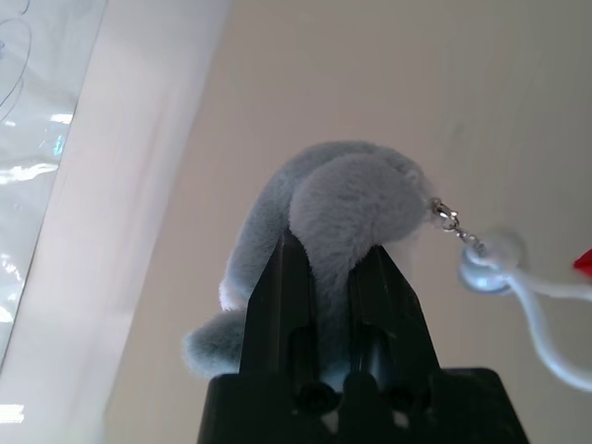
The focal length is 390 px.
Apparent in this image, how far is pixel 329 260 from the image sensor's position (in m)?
0.10

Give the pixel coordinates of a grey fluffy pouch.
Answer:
(347, 198)

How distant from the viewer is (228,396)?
0.207ft

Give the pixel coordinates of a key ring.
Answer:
(490, 270)

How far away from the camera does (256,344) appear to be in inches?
3.24

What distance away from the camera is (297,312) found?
8.6 centimetres

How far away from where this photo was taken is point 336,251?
0.326ft

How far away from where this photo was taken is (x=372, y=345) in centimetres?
8.3

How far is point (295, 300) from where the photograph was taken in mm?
89
